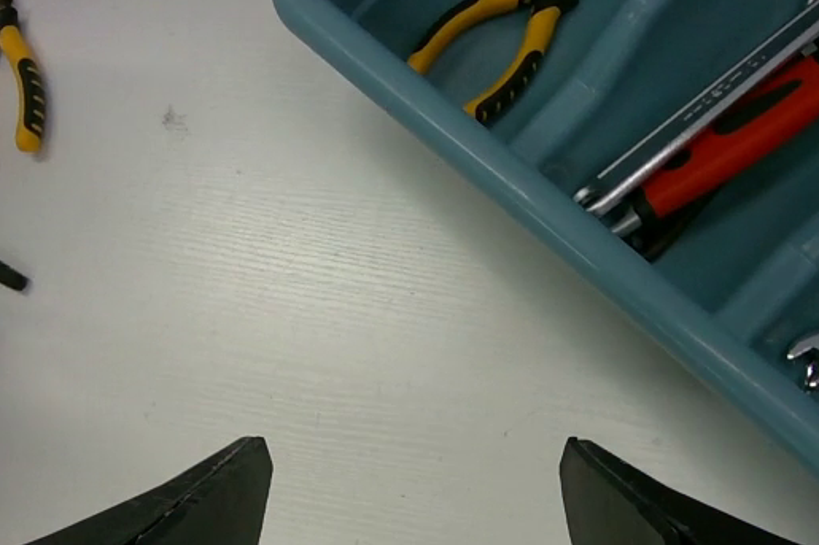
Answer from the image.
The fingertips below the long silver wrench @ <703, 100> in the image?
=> yes
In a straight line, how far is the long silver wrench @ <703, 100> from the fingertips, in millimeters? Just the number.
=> 241
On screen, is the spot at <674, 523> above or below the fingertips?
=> below
